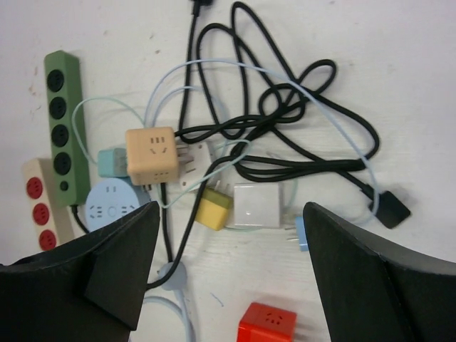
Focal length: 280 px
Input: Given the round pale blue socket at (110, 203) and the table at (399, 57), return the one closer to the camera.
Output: the table
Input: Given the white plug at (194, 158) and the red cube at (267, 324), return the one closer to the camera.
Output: the red cube
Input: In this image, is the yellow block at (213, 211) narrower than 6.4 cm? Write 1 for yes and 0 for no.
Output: 1
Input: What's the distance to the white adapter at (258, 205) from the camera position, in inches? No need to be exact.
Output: 13 in
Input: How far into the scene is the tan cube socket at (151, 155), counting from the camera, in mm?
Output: 326 mm
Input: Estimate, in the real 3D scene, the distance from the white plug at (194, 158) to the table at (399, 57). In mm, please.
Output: 269 mm
